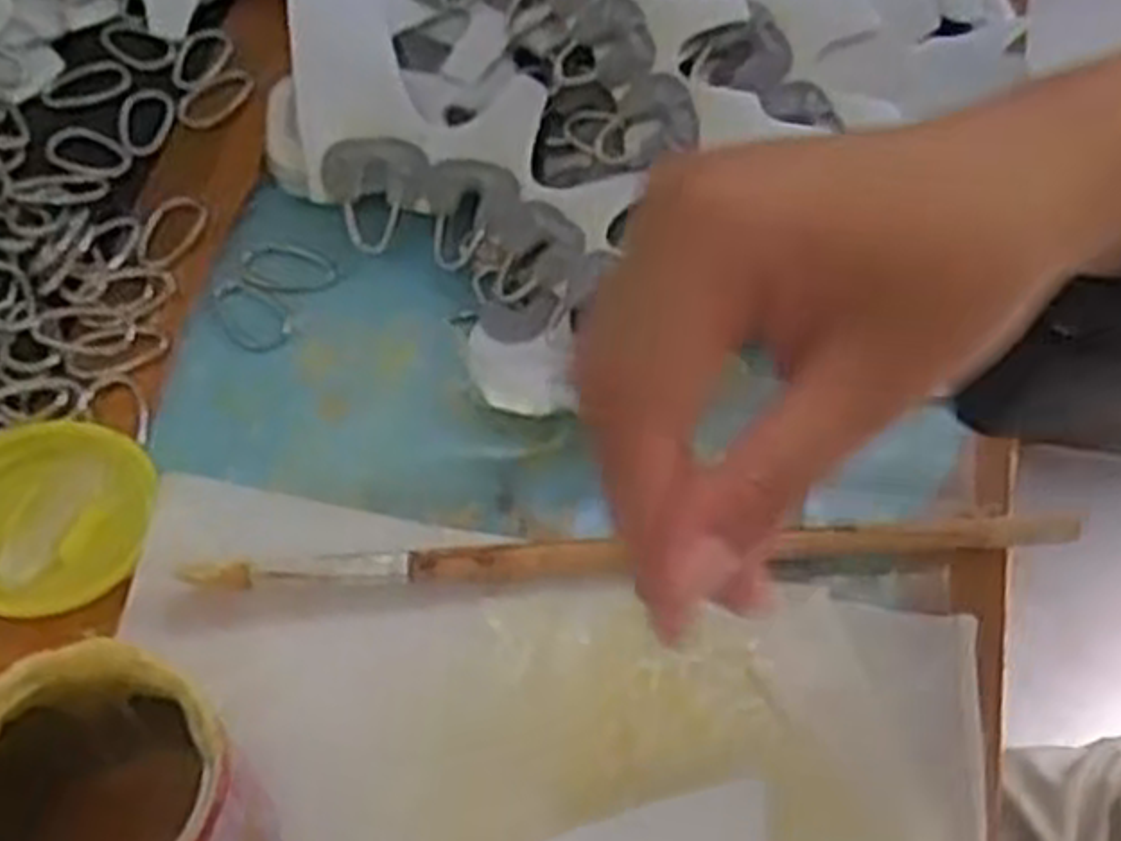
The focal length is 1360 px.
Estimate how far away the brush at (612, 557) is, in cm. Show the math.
Edge pixels: (191, 586), (1078, 523)
Actual span parallel to the image plane: about 26.9 cm
Span in pixels = sqrt((1078 - 191)^2 + (586 - 523)^2) = 889 px
Depth = focal length * actual span / span in pixels = 1360 * 26.9 / 889 = 41.2 cm
